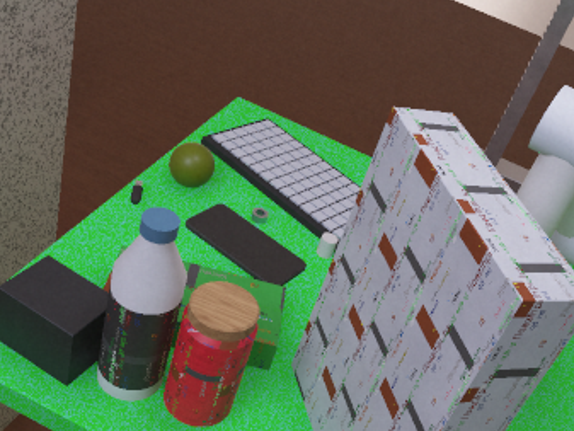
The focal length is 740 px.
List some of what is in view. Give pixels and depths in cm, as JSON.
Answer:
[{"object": "jar", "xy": [210, 353], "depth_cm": 59.9}, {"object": "box", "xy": [51, 319], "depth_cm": 63.2}, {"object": "phone", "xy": [246, 246], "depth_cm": 86.9}]

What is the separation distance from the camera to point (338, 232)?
92.3cm

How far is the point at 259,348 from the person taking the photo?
0.719m

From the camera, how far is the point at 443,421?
1.602 feet

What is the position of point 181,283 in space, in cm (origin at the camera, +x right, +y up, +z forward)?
(-8.6, -5.6, 60.8)

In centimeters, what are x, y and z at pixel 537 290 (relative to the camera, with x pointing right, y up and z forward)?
(14.7, -4.4, 43.1)

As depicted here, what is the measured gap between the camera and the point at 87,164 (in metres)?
2.527

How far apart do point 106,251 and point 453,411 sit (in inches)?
18.20

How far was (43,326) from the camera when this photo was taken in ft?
2.092

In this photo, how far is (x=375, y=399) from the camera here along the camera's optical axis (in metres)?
0.579

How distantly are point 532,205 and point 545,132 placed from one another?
65mm

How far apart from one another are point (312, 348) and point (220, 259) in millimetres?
196

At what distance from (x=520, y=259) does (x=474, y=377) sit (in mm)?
79

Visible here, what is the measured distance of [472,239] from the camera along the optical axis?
46.8 centimetres

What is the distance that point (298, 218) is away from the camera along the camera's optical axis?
943 millimetres
